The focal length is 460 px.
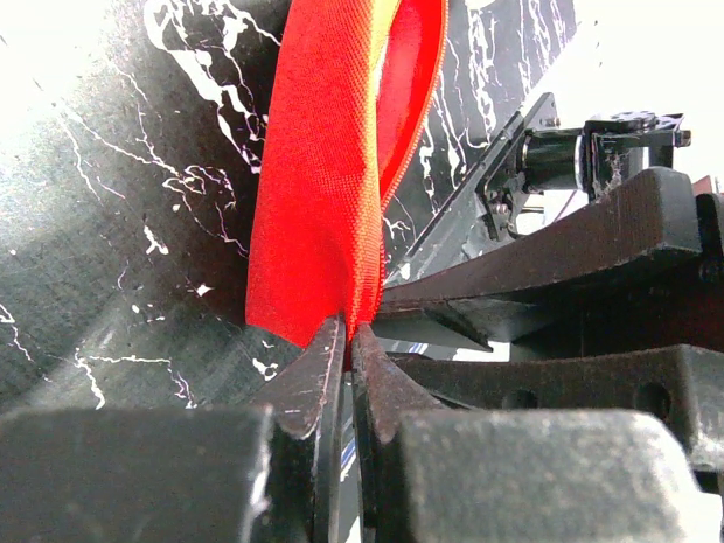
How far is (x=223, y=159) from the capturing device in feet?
0.757

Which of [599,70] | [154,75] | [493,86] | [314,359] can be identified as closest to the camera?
[314,359]

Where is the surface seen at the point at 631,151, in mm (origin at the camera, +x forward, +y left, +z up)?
(386, -226, 101)

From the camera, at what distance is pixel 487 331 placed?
0.542 feet

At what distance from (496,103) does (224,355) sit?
0.354m

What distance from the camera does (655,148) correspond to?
1.226ft

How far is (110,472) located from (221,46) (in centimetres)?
23.6

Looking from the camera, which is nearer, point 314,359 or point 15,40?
point 314,359

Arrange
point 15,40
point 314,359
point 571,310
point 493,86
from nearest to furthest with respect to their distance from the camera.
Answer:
point 314,359 < point 571,310 < point 15,40 < point 493,86

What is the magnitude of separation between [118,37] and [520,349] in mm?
206

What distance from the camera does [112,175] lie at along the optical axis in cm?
19.2

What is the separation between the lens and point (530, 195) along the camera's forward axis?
1.668 ft

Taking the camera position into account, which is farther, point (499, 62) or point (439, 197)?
point (499, 62)

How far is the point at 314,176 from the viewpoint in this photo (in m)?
0.146

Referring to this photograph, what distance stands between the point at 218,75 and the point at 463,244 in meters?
0.268

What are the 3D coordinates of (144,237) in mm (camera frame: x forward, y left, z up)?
(204, 99, 15)

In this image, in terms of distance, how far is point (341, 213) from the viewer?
0.453 ft

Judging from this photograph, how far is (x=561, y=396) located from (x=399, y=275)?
24.7 cm

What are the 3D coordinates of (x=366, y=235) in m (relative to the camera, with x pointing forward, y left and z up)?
(0.136, -0.001, 0.011)

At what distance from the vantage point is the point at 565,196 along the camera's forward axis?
59.3 cm

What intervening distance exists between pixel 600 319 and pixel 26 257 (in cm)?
20.3

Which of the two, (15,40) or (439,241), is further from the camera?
(439,241)

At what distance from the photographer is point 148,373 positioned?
0.696 feet
